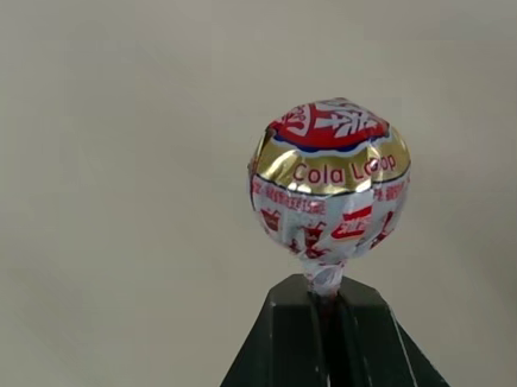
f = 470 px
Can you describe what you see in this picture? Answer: A cola lollipop in a red, gold and white wrapper is held upright between black gripper fingers in front of a plain, light-coloured background.
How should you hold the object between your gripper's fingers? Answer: Gently, by its stick
how wide the cola lollipop at (x=328, y=178) is? Answer: Around 2.9 centimeters across.
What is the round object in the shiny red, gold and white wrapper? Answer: A wrapped cola lollipop
So how far away from us is the cola lollipop at (x=328, y=178) in this picture? Answer: Looks like 7.5 centimeters.
